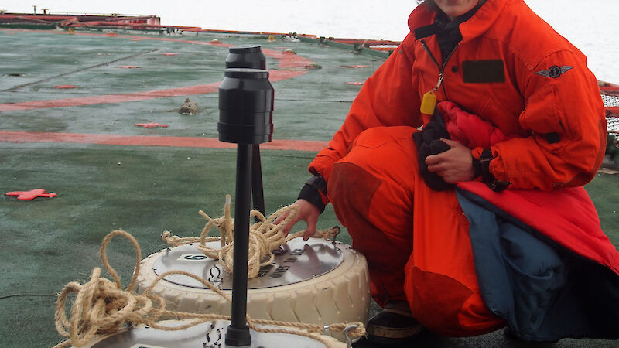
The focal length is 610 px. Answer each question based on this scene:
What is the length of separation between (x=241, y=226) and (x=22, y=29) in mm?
17699

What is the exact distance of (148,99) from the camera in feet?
20.6

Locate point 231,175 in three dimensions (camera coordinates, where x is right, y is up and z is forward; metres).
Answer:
(-0.44, -0.01, 3.46)

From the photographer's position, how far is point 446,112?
5.97 feet

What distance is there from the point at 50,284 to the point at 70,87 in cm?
550

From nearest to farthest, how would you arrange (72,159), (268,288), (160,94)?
(268,288) → (72,159) → (160,94)

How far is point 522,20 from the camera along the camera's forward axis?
165cm

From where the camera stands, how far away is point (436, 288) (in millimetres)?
1605

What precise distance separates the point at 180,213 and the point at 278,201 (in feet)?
1.64

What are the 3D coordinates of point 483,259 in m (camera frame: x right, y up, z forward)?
(0.44, -0.22, 1.56)

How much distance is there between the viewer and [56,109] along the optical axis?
5.56 m

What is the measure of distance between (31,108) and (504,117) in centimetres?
491

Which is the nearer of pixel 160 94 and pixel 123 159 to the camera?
pixel 123 159

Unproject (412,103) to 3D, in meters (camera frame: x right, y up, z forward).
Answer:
(0.35, 0.24, 2.06)

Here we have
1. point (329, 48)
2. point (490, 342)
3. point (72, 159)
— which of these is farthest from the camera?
point (329, 48)

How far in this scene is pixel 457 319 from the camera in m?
1.59

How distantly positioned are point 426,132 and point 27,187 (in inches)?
87.5

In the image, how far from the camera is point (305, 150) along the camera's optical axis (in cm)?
420

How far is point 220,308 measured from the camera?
145 cm

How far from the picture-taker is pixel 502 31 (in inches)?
65.9

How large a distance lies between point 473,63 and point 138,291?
43.2 inches

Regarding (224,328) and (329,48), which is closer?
(224,328)
